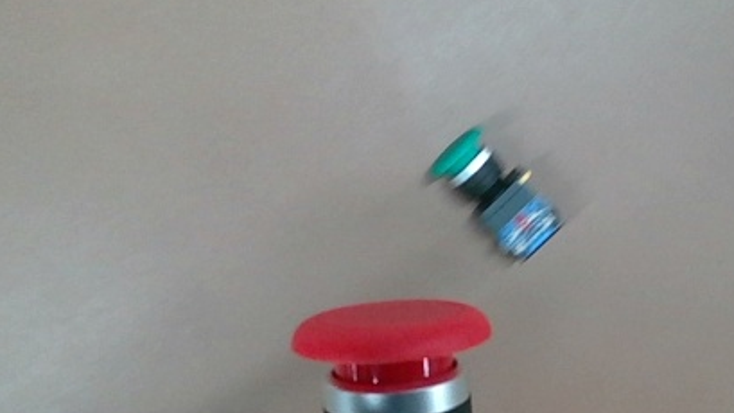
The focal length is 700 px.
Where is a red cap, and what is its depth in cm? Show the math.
Position in the image: (386, 343)
Endpoints: (293, 345), (476, 345)
Size in pixels = 476 − 293 = 183 px
Physical size ≈ 3.7 cm
Depth = focal length × physical size ÷ size in pixels = 700 × 3.7 ÷ 183 = 14.2 cm
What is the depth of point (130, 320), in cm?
44.1
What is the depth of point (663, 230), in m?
0.439
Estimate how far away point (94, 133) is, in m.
0.411
